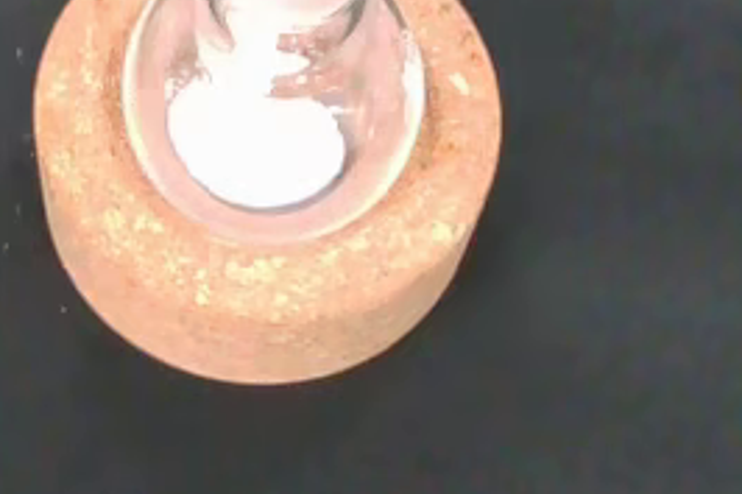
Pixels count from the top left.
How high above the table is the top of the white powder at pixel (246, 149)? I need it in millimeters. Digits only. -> 39
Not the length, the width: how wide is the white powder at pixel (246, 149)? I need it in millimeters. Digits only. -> 18
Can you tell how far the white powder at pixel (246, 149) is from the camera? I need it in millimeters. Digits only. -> 281
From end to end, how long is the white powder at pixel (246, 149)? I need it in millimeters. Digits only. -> 29
